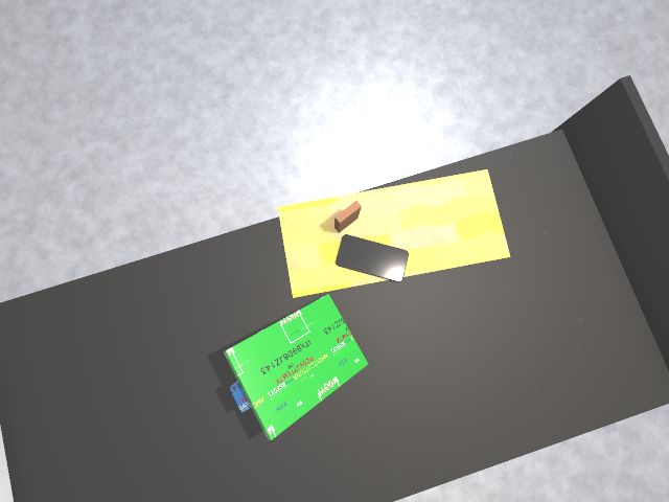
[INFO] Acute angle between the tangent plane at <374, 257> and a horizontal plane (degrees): 0
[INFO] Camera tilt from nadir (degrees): 8
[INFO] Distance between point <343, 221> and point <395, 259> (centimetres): 15.6
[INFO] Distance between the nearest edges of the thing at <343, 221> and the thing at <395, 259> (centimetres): 1.0
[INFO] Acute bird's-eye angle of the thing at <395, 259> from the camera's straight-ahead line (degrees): 77
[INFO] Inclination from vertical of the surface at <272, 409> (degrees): 58
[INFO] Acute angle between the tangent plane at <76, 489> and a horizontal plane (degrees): 0
